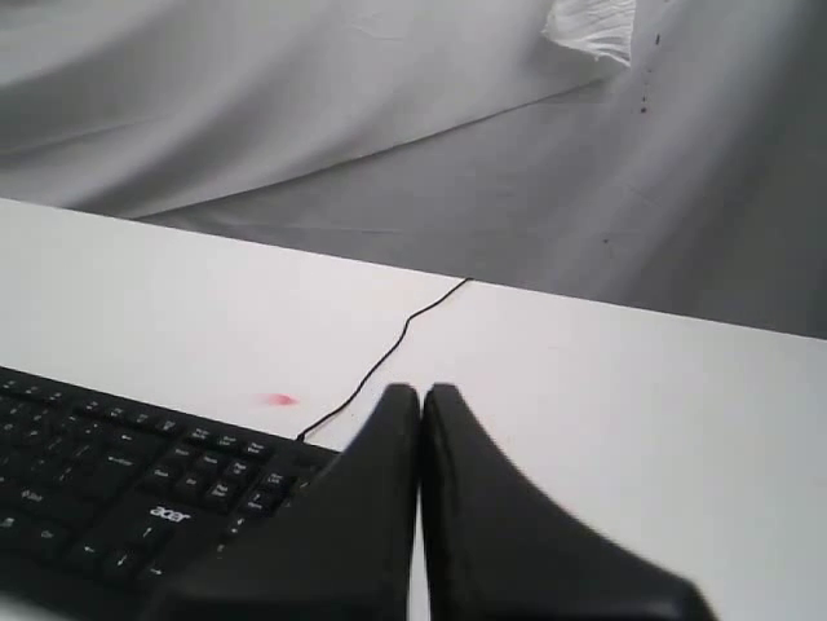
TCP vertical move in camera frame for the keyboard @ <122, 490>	down
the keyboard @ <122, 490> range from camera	36.7 cm
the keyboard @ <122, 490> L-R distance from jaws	left: 16.5 cm
